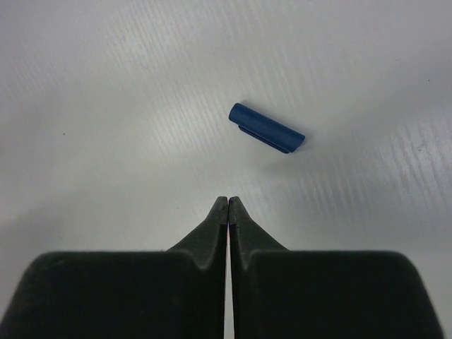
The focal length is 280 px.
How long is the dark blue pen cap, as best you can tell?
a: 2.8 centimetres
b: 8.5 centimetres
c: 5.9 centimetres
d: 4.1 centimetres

d

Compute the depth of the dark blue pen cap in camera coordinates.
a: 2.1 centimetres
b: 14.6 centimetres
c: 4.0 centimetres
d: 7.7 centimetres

b

